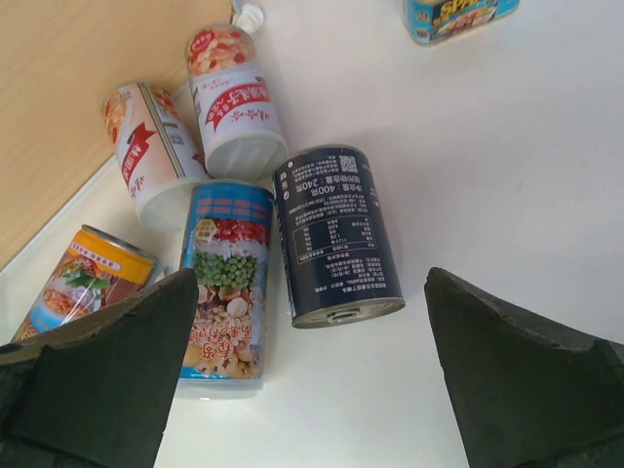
If the blue can at pixel (226, 283) were pushed toward the left edge of the photo, would it get horizontally farther from the dark can at pixel (336, 235)?
(A) no (B) yes
-> (B)
Which way would a fan aimed from the dark can at pixel (336, 235) at the blue can at pixel (226, 283) push the air, right or left as seen by the camera?
(A) right (B) left
-> (B)
